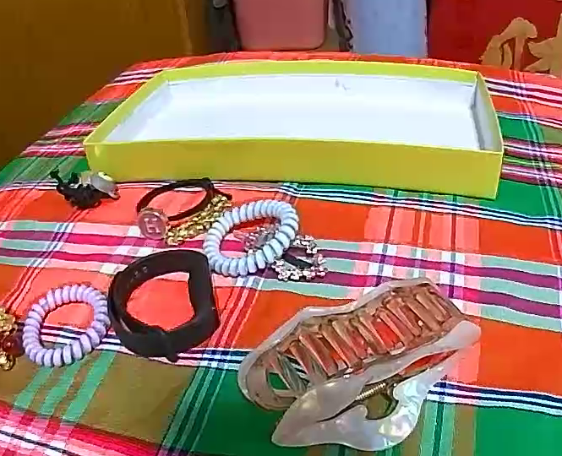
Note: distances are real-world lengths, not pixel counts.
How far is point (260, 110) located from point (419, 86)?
0.437 feet

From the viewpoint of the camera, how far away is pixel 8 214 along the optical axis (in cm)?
35.7

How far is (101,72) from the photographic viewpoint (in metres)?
0.91

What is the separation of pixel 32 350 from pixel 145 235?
100mm

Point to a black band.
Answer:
[163, 304]

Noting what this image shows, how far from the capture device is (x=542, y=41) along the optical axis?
3.730 ft

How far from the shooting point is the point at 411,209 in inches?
12.04

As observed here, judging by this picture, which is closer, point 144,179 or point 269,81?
point 144,179

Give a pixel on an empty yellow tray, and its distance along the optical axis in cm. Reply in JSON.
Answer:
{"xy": [302, 159], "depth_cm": 32.2}

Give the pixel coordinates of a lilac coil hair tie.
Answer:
(63, 325)

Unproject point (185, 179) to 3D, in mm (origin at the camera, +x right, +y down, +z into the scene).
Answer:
(-64, -35, 352)

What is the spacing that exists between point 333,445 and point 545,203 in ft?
0.71

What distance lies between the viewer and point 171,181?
1.167 ft

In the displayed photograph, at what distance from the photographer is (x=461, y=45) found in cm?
117.1

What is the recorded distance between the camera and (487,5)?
109.9cm

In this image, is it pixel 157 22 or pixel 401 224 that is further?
pixel 157 22

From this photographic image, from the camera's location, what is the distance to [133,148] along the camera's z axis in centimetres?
34.3

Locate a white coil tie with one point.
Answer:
(252, 239)

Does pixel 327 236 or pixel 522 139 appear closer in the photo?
pixel 327 236

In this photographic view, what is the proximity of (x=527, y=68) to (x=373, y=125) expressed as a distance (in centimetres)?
102.6

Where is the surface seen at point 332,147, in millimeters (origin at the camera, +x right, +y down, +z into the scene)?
(30, -49, 311)
